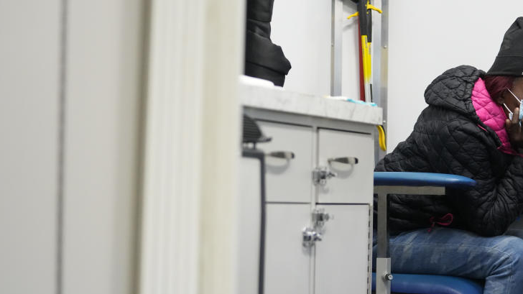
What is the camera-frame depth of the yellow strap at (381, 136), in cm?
445.2
